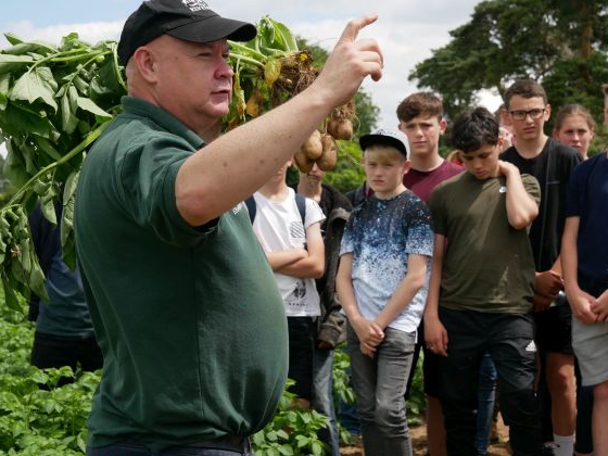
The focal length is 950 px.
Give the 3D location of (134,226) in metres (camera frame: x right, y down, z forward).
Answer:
(-0.38, 0.00, 2.13)

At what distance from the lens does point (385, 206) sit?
5.14m

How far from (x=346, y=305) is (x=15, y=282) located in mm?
1986

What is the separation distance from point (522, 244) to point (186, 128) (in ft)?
10.4

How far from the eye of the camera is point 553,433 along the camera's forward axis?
5.73 m

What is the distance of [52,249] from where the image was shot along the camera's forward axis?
5480 millimetres

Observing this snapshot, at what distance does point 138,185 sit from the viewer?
2.01 meters

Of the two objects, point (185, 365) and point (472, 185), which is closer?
point (185, 365)

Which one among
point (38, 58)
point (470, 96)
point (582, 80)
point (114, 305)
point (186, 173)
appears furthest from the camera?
point (470, 96)

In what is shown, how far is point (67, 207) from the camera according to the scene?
329cm

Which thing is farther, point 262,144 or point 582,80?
point 582,80

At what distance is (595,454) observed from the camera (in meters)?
4.85

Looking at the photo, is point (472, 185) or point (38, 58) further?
point (472, 185)

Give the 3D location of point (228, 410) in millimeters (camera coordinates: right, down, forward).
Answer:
(-179, 434, 2258)

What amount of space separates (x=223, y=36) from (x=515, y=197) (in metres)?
3.06

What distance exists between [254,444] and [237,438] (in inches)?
89.9

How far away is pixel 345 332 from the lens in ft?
18.3

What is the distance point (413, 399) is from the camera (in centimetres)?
738

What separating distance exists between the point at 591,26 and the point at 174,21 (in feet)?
94.8

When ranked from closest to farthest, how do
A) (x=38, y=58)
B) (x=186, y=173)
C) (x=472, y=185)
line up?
(x=186, y=173) < (x=38, y=58) < (x=472, y=185)

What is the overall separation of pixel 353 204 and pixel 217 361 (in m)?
3.63

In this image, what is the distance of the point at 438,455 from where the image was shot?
17.8 feet

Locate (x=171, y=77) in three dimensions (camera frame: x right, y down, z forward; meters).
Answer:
(-0.32, -0.36, 2.28)
